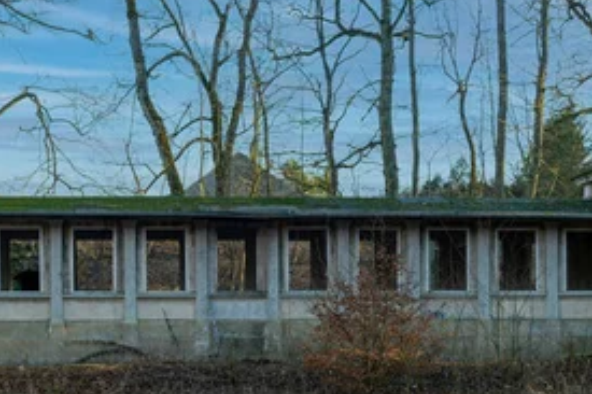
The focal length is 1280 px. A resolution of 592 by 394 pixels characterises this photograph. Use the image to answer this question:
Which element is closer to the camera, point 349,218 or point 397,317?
point 397,317

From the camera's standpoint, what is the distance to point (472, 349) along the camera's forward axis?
86.3 ft

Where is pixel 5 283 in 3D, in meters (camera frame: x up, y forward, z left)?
(-1.79, 26.29, 6.03)

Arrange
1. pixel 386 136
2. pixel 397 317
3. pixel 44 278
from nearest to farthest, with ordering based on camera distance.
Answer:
pixel 397 317 < pixel 44 278 < pixel 386 136

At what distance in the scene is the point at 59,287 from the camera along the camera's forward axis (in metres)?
25.6

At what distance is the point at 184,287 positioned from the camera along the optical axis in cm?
2644

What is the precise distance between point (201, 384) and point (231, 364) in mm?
1965

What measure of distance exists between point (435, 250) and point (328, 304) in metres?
5.90

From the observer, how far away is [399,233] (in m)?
26.8

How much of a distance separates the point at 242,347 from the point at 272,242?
2229mm

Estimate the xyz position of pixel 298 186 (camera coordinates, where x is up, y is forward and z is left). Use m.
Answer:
(0.37, 43.44, -0.07)

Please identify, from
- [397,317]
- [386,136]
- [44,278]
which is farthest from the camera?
[386,136]

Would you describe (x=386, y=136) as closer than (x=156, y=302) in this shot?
No

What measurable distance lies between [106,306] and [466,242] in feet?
25.1

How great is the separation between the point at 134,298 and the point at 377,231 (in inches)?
209

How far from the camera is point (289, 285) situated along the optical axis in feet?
87.5

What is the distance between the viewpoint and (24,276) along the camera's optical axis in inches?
1250

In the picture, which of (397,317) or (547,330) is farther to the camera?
(547,330)

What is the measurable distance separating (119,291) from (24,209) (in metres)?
2.63

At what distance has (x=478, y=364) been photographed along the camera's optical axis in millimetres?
24431

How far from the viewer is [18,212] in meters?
24.8

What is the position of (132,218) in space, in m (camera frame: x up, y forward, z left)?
(-0.44, 25.68, 3.31)

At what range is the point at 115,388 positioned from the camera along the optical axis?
2207 centimetres
